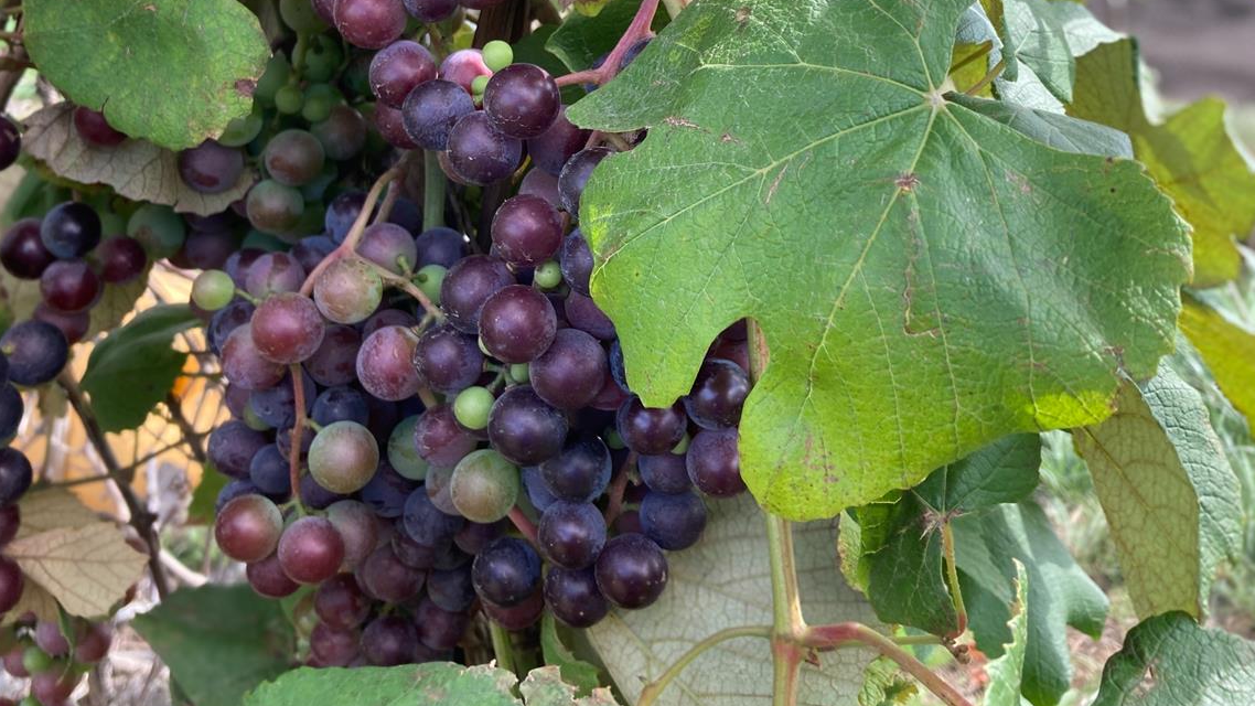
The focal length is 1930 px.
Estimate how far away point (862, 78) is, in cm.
31.8
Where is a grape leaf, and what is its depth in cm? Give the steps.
Location: (892, 290)
Opposite edges: (654, 42), (1095, 419)
Size in pixels = √((1095 - 654)² + (419 - 42)²) = 580 px
Actual size ≈ 9.2 cm
Depth = focal length · actual size / size in pixels = 1930 · 9.2 / 580 = 30.6 cm
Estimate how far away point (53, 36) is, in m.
0.361
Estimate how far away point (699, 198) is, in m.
0.308
